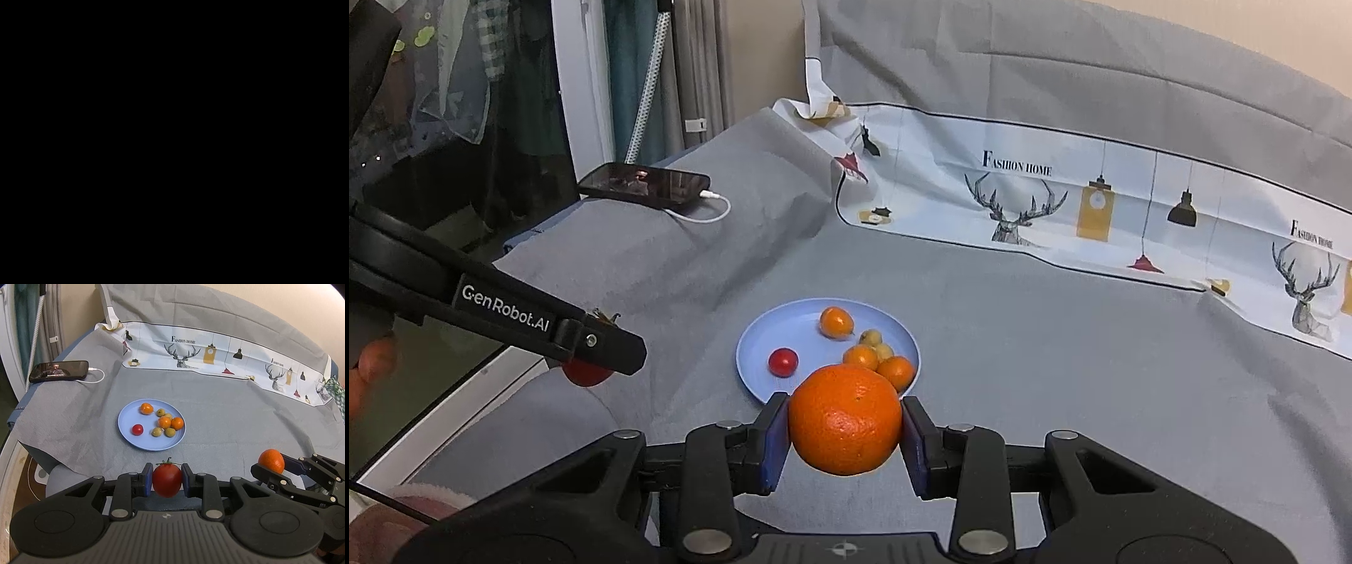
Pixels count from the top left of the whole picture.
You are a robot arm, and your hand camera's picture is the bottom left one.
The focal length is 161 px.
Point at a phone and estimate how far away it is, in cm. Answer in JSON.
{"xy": [59, 371], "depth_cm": 30.5}
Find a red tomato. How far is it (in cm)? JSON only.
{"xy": [167, 482], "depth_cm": 12.6}
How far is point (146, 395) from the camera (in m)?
0.56
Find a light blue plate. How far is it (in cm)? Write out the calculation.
Location: (129, 435)
Edge pixels: (117, 418), (185, 432)
Apparent span = √((185 - 117)² + (432 - 418)²) = 69 px
Actual span ≈ 19.5 cm
Distance from the camera = focal length · actual span / apparent span = 161 · 19.5 / 69 = 45.5 cm
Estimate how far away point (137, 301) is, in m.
0.56
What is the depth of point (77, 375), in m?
0.32
